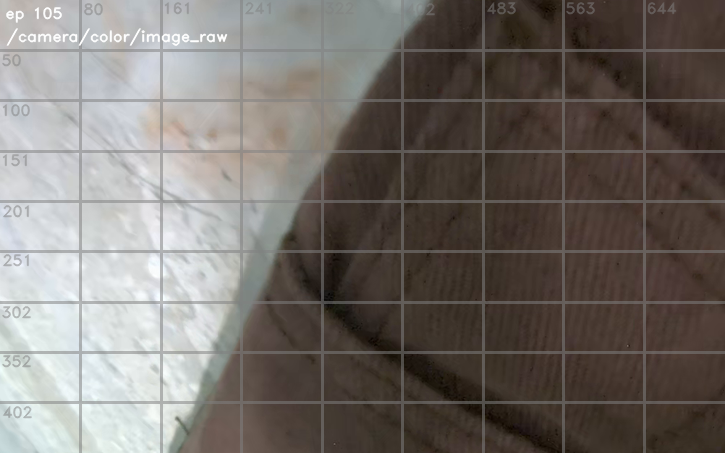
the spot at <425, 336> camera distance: 9.1 cm
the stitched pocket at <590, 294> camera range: 7.3 cm
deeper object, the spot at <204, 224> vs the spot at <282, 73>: The spot at <204, 224>
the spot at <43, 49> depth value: 14.3 cm
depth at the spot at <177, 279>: 13.5 cm
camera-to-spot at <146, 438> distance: 15.9 cm
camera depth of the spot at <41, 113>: 15.0 cm
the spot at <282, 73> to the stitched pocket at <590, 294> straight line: 6.9 cm
